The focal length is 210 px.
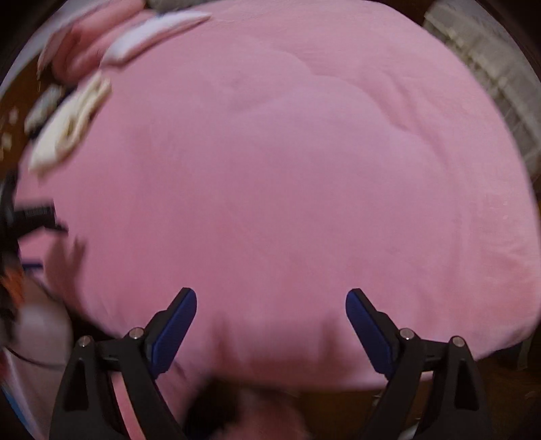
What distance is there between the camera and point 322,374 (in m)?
0.171

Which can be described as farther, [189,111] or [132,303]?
[189,111]

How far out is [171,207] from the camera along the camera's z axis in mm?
213

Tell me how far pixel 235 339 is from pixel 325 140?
0.231m

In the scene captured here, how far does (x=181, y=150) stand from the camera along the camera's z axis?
0.232 meters

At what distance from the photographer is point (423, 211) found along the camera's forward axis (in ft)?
0.590

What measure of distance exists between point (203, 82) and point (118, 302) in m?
0.363

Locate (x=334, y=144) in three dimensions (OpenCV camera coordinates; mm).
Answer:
(72, -100, 210)

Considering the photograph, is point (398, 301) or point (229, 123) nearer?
point (398, 301)

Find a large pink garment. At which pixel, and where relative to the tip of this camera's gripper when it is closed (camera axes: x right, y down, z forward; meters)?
[287,169], offset (0.017, -0.103, 0.078)

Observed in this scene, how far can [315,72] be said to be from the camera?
0.836 ft

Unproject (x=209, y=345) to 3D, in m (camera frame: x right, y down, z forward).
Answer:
(-0.063, 0.115, 0.185)

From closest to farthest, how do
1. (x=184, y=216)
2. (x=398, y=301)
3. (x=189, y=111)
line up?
1. (x=398, y=301)
2. (x=184, y=216)
3. (x=189, y=111)

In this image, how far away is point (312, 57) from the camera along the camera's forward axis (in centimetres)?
27.0

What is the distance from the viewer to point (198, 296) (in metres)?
0.190

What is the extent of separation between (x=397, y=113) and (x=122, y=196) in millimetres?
403

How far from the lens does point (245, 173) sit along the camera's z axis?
0.693 feet

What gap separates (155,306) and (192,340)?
56 millimetres
